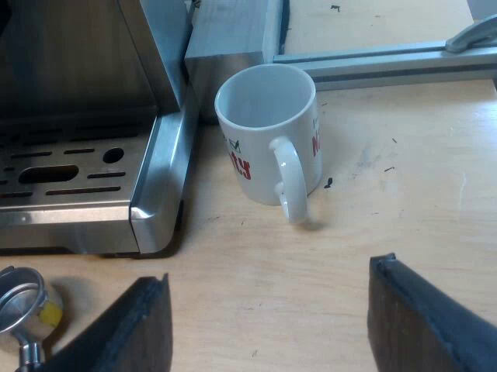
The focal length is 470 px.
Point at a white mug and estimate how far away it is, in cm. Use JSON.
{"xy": [268, 136], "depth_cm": 35.7}
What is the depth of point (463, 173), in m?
0.416
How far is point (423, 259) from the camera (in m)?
0.367
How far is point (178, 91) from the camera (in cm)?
44.4
